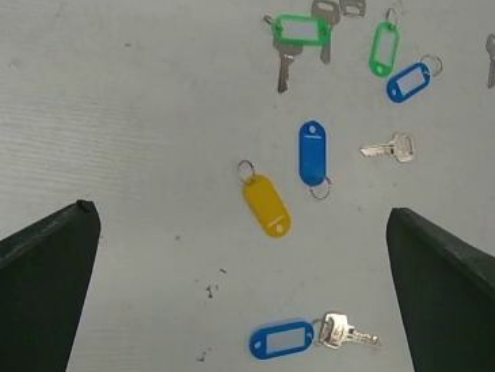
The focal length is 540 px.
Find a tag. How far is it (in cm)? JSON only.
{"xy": [312, 136], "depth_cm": 40.3}
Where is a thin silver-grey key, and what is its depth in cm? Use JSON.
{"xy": [324, 10], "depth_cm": 42.3}
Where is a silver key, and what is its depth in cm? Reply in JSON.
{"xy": [400, 148], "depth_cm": 43.4}
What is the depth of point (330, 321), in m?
0.391
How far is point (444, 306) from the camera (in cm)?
10.4
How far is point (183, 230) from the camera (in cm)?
35.7
